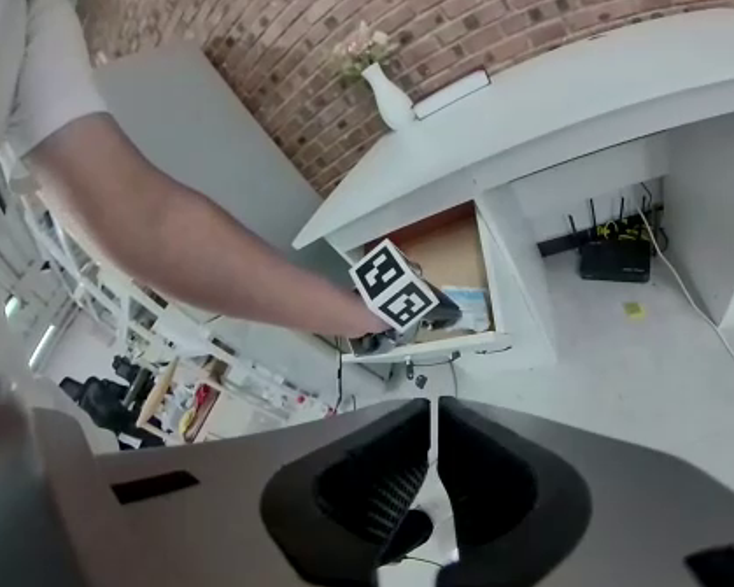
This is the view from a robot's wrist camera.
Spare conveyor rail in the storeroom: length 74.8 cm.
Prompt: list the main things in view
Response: person's arm, open drawer, white desk, flower vase, router, fiducial markers, brick wall, gripper jaws

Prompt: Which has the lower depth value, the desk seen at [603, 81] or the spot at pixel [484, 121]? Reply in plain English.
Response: The desk seen at [603, 81], it seems.

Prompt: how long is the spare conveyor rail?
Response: The spare conveyor rail is 74.8 cm long.

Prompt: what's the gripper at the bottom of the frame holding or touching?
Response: Nothing that I can see, its jaws look empty.

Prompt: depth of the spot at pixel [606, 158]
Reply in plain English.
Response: Approximately 52.6 centimetres.

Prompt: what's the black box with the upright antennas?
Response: a wifi router

